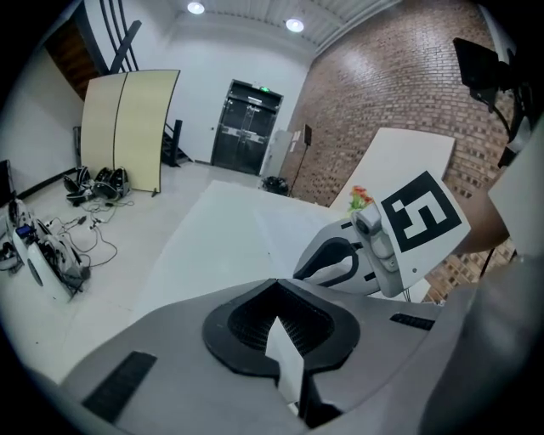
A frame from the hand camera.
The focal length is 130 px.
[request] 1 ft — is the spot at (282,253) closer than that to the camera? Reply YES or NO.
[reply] YES
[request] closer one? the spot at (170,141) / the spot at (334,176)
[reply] That would be the spot at (334,176).
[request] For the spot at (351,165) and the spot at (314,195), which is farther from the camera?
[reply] My answer is the spot at (314,195).
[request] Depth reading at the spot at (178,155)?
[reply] It's 11.7 ft away.
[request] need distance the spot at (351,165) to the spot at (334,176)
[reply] About 1.1 ft.
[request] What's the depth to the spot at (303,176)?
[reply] It's about 9.2 ft away.
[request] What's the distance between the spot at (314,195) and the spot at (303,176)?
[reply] approx 2.3 ft
